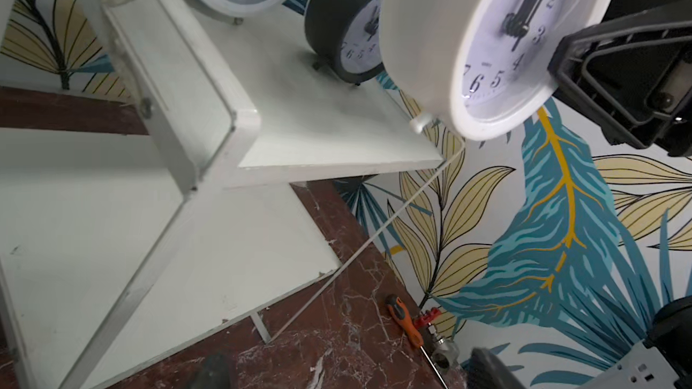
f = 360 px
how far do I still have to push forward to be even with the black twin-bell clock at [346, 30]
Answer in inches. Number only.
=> 8.2
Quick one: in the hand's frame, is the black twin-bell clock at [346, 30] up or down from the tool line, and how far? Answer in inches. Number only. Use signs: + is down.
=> -1.9
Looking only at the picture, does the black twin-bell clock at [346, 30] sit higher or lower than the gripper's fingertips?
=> higher
